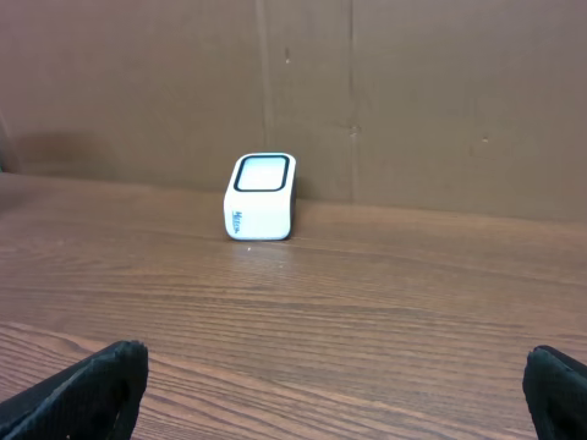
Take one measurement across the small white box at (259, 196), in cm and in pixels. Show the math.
True size: about 9.4 cm
Edge pixels: (225, 196), (295, 196)
Size in the image = 295 - 225 = 70 px
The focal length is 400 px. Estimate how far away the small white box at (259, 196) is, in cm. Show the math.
Distance = focal length * true size / size in the image = 400 * 9.4 / 70 = 53.7 cm
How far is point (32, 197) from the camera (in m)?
0.714
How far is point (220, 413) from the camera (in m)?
0.298
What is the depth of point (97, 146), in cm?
77.3
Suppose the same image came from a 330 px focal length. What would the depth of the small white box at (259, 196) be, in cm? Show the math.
Distance = focal length * true size / size in the image = 330 * 9.4 / 70 = 44.3 cm
